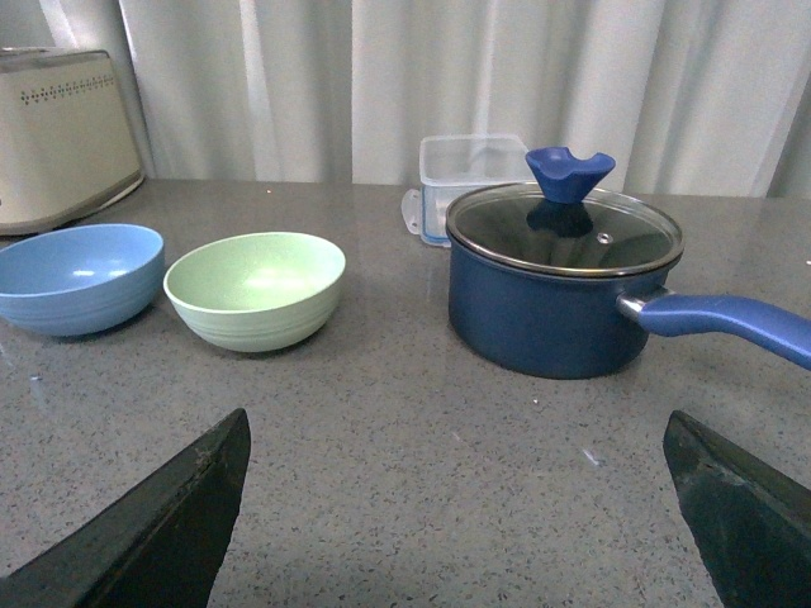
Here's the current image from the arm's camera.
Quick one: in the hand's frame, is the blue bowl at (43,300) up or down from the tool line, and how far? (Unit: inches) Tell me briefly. Shift 3.9 inches down.
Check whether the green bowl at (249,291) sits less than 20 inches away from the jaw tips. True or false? true
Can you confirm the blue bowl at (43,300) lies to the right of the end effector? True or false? false
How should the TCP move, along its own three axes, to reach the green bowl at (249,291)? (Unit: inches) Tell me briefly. Move 5.6 inches left, 5.2 inches down and 11.9 inches forward.
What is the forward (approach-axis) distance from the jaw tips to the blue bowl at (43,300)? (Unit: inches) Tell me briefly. Around 9.0 inches to go.
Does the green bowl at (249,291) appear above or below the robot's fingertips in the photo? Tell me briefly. In the photo, the green bowl at (249,291) is above the robot's fingertips.
